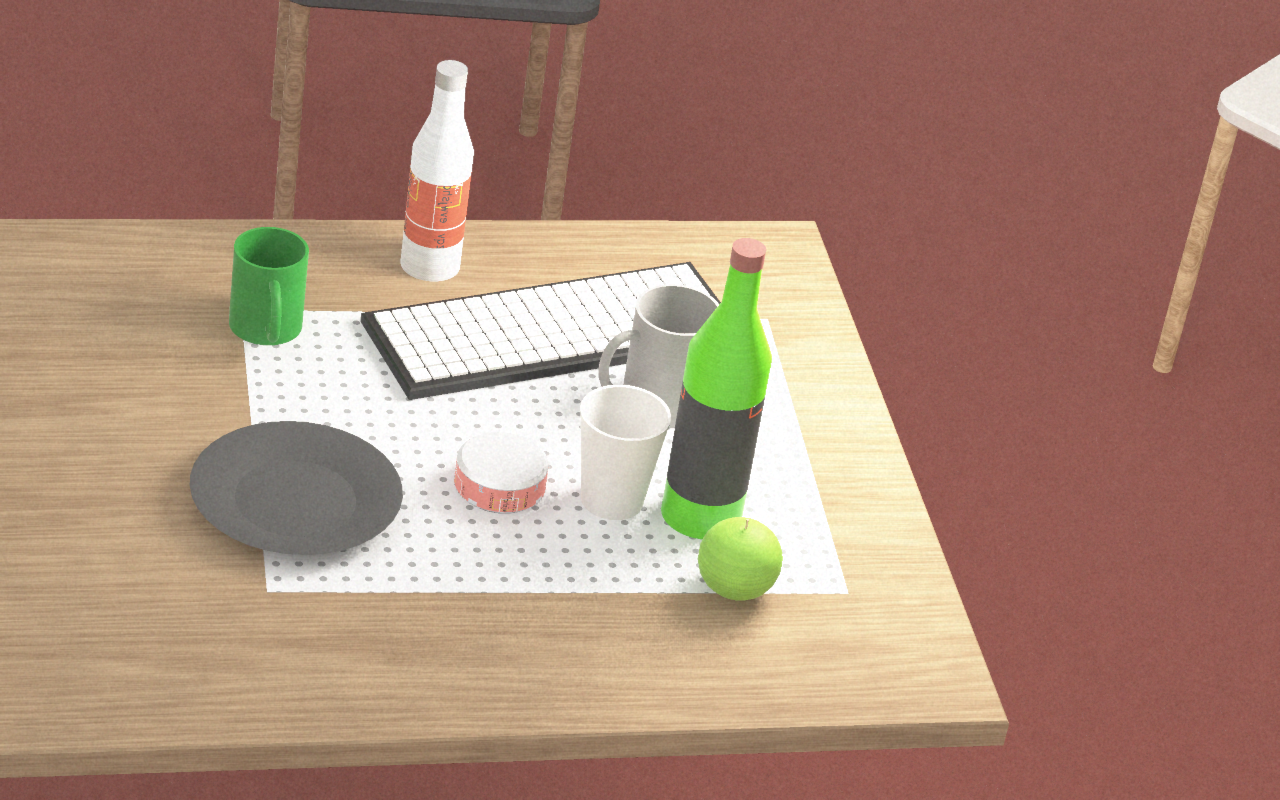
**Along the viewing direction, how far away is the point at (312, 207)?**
5.05 m

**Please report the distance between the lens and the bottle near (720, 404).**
3.07 m

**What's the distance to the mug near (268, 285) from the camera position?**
3.27 m

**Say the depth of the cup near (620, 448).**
3.10 m

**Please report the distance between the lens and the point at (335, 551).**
3.05 m

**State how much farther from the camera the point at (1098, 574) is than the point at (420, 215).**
1.21 m

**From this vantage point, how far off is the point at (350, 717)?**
2.91 m

